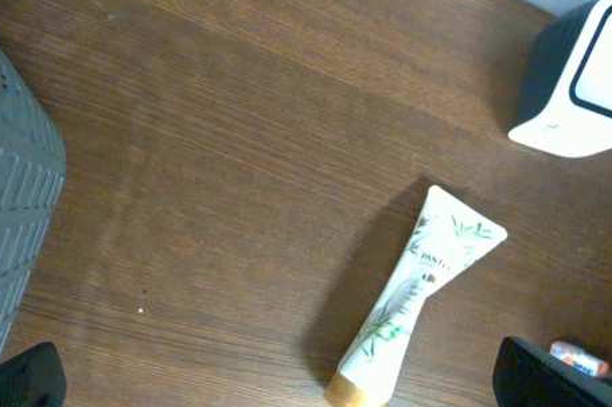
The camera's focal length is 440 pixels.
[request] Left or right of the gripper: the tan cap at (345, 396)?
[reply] Right
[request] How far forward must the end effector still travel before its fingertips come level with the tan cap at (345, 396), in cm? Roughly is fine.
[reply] 18 centimeters
